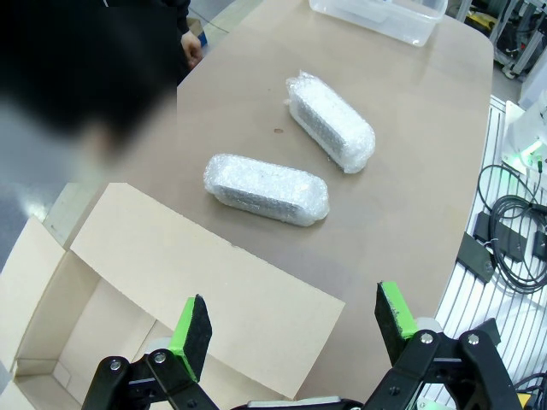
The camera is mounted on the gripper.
Please estimate how far the surface at x=314, y=96 lies from the surface at x=348, y=269. Report lengths in centimeters. Digits only.
Answer: 26.5
Find the distance between the surface at x=348, y=269 and the camera. Report lengths in centimeters. Digits only.
Answer: 43.5
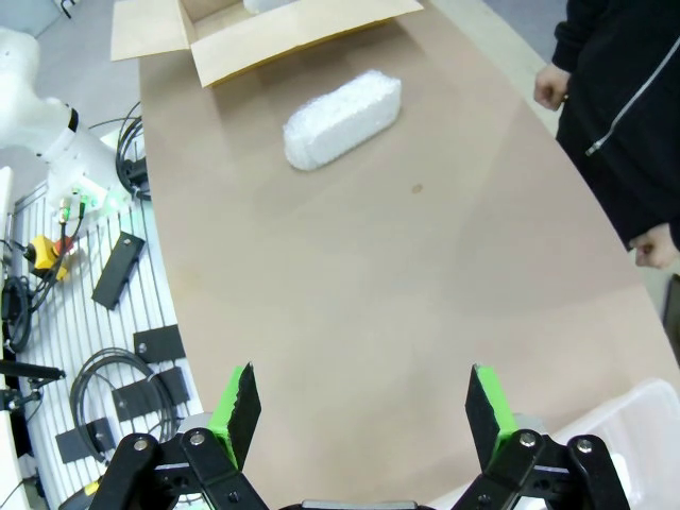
Please estimate how far the surface at x=72, y=104 lies from the surface at x=625, y=54. Report lengths in centimeters. Digits only.
Answer: 275.0
Find the distance between the surface at x=143, y=373 and the camera. Report lengths in centimeters. Digits only.
Answer: 56.8
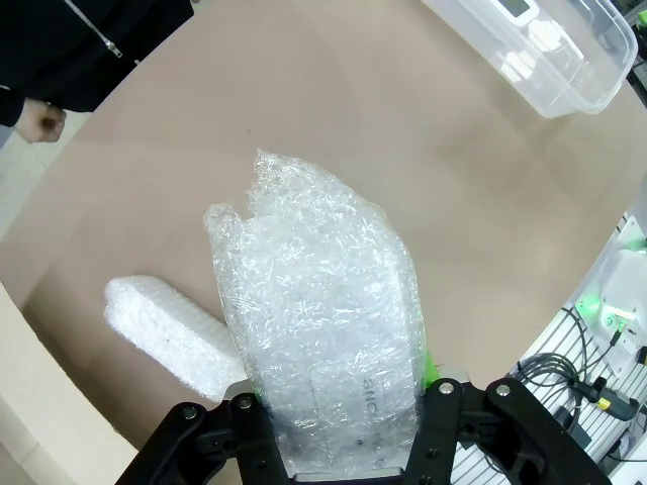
Please estimate how far the surface at x=555, y=261 lies from the surface at x=324, y=128. Report lengths in centimeters. Digits only.
Answer: 32.9
Find the distance between the surface at x=385, y=373 and the camera. Report lengths in centimeters. Digits only.
Answer: 10.1
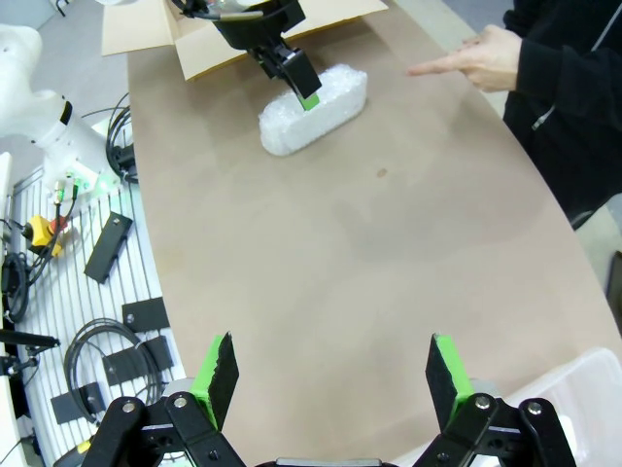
Please estimate how far the surface at x=107, y=186 lies from the surface at x=518, y=228. Report lengths in centimeters. Digits only.
Answer: 81.4
Find the distance between the surface at x=107, y=186 and the camera. Report lengths in centimeters. Digits only.
Answer: 70.6
